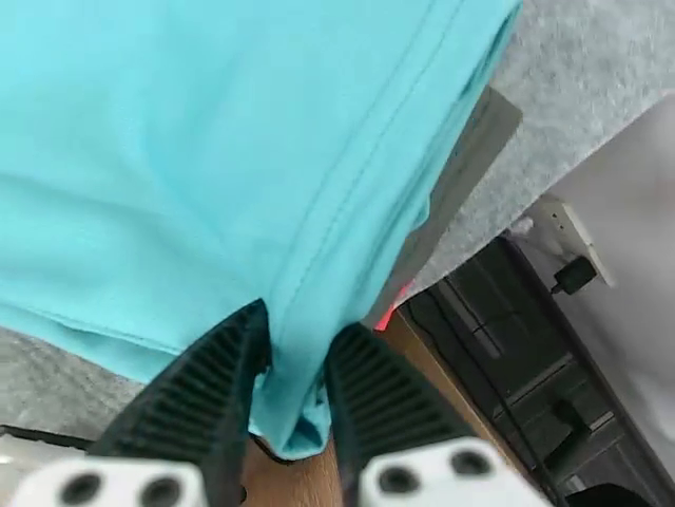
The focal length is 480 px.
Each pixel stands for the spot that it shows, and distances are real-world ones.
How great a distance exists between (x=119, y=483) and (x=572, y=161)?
267 mm

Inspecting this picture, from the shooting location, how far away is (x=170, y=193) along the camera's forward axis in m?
0.180

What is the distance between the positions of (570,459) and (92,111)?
1283mm

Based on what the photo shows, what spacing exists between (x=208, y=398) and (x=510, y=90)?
226mm

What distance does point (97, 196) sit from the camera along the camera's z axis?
0.179 m

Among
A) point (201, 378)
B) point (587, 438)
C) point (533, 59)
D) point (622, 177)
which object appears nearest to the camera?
point (201, 378)

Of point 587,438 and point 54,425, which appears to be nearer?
point 54,425

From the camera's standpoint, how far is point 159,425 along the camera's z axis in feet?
0.283

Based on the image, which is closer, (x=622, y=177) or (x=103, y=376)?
(x=103, y=376)

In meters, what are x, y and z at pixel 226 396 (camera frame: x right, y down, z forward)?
(-0.021, 0.029, 0.095)

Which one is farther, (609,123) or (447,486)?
(609,123)

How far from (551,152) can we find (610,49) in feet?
0.192

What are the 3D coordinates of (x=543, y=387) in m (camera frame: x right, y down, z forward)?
(0.528, 0.348, 1.196)

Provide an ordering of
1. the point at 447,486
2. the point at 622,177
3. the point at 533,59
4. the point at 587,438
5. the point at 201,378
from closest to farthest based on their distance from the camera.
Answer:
the point at 447,486 → the point at 201,378 → the point at 533,59 → the point at 622,177 → the point at 587,438

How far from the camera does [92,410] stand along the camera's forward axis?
0.253 m

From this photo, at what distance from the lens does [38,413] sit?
24.8cm

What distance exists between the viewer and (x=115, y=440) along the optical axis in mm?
81

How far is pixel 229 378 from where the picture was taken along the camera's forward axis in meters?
0.100

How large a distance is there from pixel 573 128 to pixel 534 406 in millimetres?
1122

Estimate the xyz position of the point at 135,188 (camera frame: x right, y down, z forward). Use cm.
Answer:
(-7.3, -2.2, 17.9)

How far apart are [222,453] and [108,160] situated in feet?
0.436

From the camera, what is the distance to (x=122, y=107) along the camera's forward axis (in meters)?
0.175

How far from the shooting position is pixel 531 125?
254 millimetres
